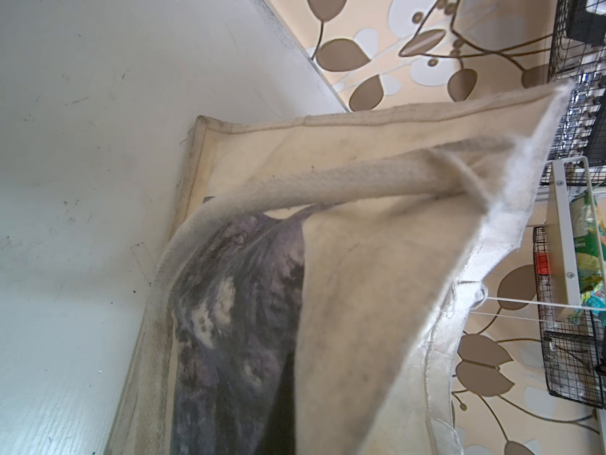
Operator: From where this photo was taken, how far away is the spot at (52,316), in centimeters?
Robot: 19.8 centimeters
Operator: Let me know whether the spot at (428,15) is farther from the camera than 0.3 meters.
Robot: yes
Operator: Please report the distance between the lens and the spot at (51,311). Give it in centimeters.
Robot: 19.8 centimeters
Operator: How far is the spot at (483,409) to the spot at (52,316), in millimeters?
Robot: 940 millimeters
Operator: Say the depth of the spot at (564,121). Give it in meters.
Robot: 0.334 meters
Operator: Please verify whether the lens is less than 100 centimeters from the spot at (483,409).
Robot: yes
